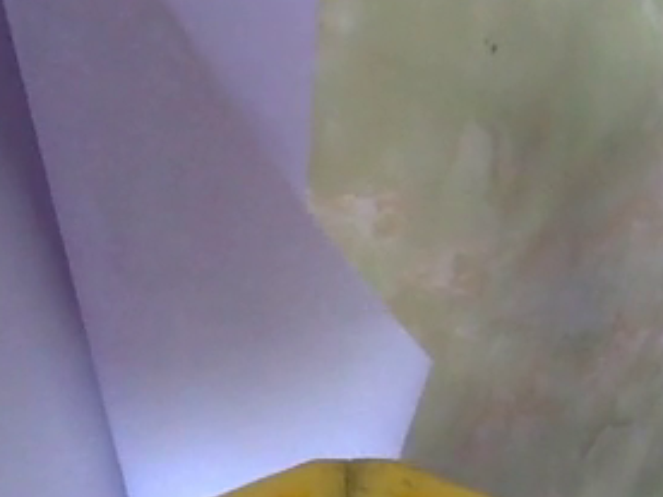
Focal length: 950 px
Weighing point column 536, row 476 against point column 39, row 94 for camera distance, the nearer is point column 39, row 94.
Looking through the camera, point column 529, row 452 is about 24.7 centimeters away.
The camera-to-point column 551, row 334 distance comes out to 24.6 centimeters.
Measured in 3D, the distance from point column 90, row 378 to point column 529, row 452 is 13.6 centimeters.
